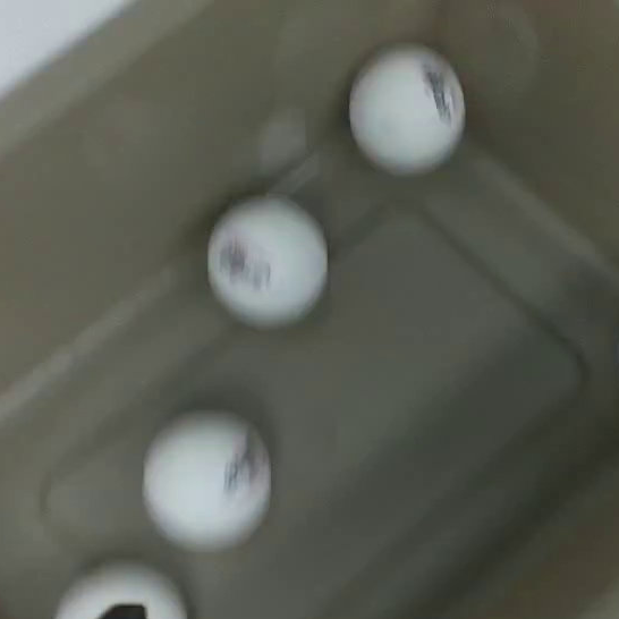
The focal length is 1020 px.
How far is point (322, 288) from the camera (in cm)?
36.6
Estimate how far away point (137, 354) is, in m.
0.359
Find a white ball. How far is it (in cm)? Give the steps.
Location: (407, 98)
Edge pixels: (399, 47), (415, 174)
Size in the image = √((415 − 399)² + (174 − 47)²) = 128 px
Physical size ≈ 4.2 cm
Depth = focal length × physical size / size in the image = 1020 × 4.2 / 128 = 33.5 cm
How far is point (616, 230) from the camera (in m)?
0.358
